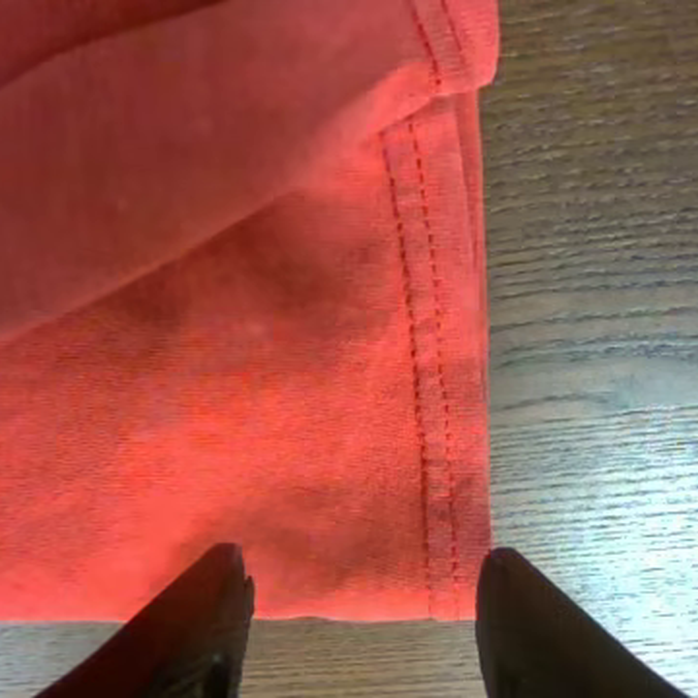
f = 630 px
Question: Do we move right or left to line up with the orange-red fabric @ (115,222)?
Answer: left

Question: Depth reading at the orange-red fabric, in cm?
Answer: about 12.6 cm

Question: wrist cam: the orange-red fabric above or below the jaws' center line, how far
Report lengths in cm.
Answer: 4.2 cm up

